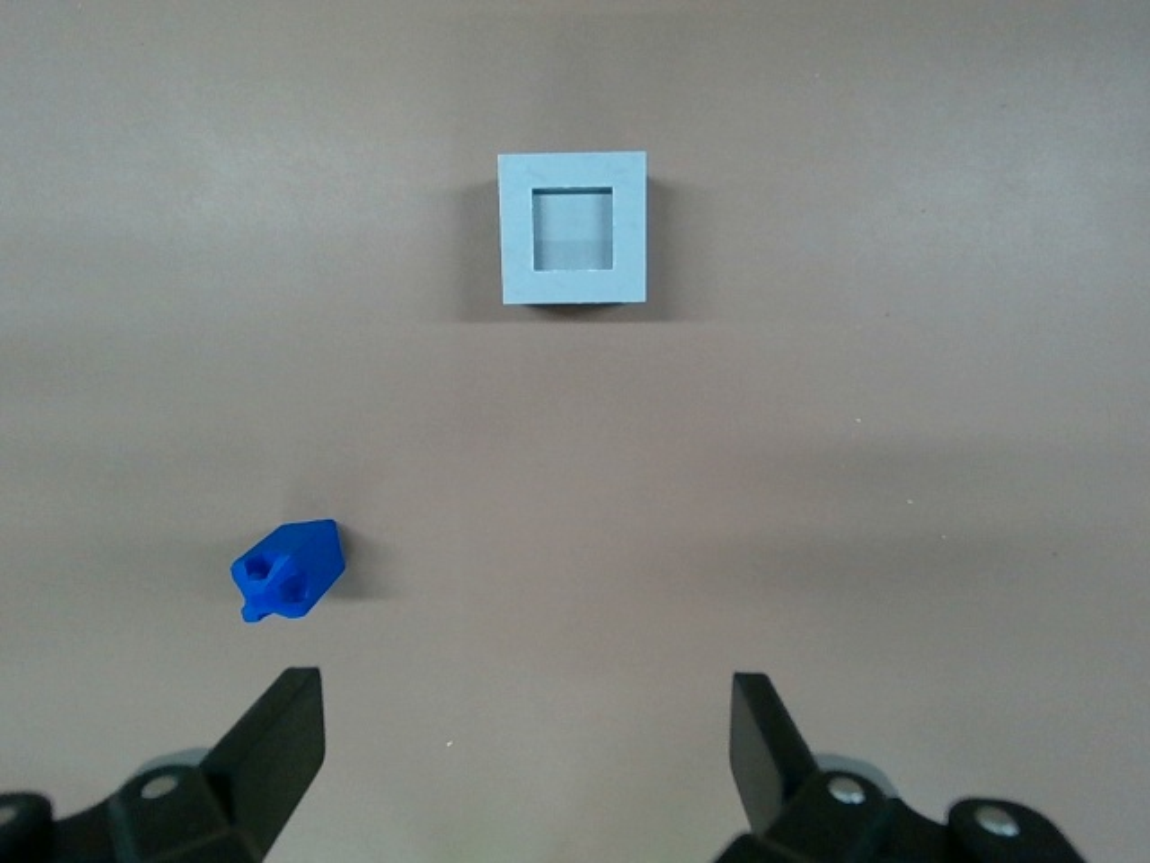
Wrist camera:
If the robot picked up the light-gray plastic cube at (570, 231), it would carry it to the small bright-blue plastic block at (288, 570) by moving it to the left in the frame.
The way the small bright-blue plastic block at (288, 570) must go, vertically in the frame, to land at the light-gray plastic cube at (570, 231) is up.
